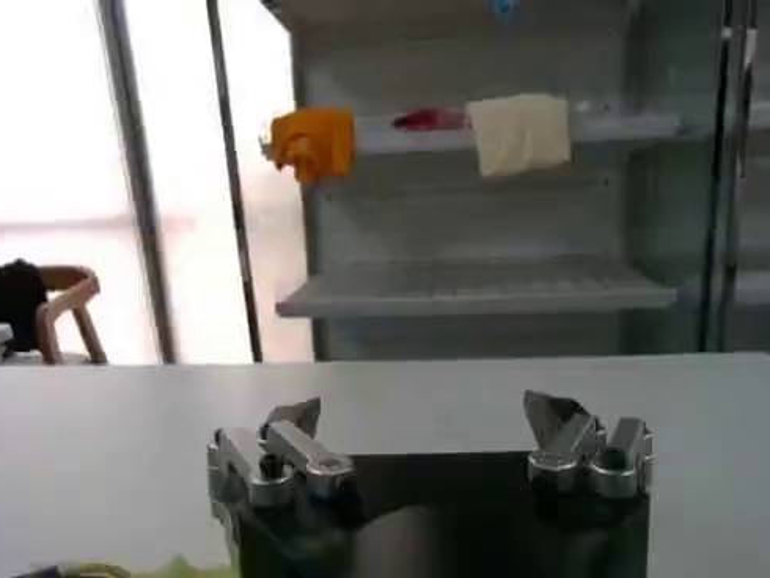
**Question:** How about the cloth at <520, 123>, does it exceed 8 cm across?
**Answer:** Yes

